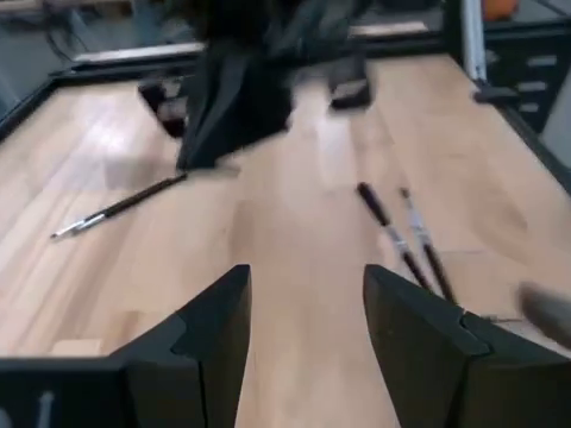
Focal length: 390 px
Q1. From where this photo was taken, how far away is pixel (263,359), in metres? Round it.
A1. It's about 0.28 metres away.

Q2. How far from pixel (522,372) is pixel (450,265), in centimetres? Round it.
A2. 31 centimetres

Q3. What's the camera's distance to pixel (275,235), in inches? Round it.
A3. I'd estimate 15 inches.

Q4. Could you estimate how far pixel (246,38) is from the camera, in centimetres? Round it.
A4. It's roughly 25 centimetres from the lens.

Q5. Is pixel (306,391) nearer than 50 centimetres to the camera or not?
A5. yes

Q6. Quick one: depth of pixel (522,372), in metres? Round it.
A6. I'd say 0.05 metres.

